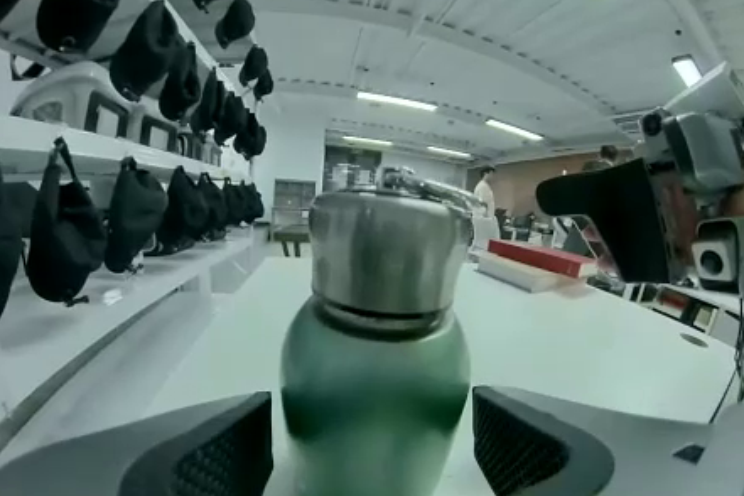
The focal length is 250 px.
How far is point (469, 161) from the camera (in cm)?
535.7
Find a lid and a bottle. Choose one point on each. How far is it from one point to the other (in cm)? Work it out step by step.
Lid: pixel (390, 248), depth: about 7.1 cm
Bottle: pixel (375, 351), depth: about 7.5 cm
Gap in the image plane: about 3.1 cm
Depth gap = 7.5 - 7.1 = 0.4 cm
Total distance = sqrt(gap in the image plane^2 + depth gap^2) = sqrt(3.1^2 + 0.4^2) = 3.1 cm
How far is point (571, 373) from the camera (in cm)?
20.9
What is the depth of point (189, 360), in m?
0.185
